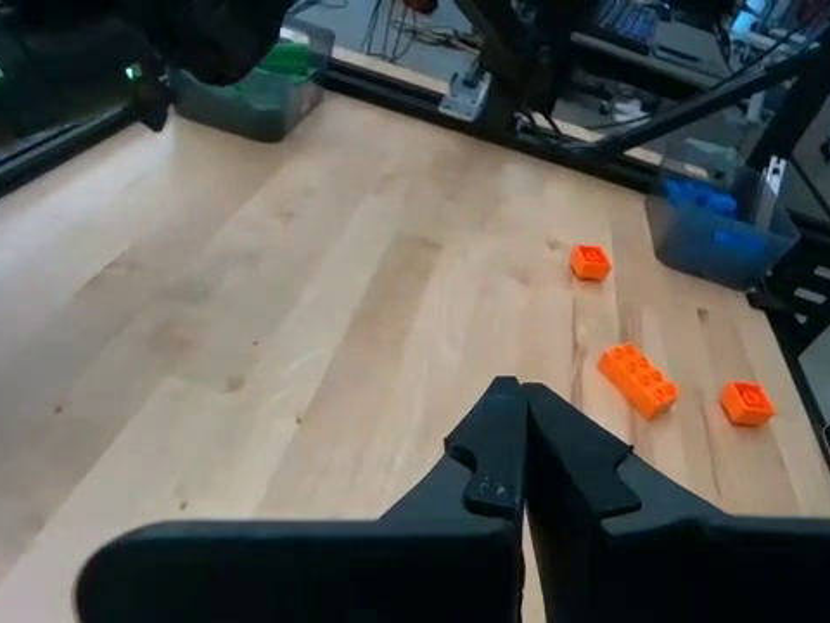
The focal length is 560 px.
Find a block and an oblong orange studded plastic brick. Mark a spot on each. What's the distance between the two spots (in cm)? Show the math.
Block: pixel (642, 383), depth ≈ 46.7 cm
Oblong orange studded plastic brick: pixel (592, 265), depth ≈ 58.7 cm
Difference across the image ≈ 11.0 cm
Depth difference = 58.7 - 46.7 = 12.0 cm
Total distance = sqrt(difference across the image^2 + depth difference^2) = sqrt(11.0^2 + 12.0^2) = 16.3 cm
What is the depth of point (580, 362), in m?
0.495
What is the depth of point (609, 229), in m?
0.697
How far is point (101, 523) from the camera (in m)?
0.293
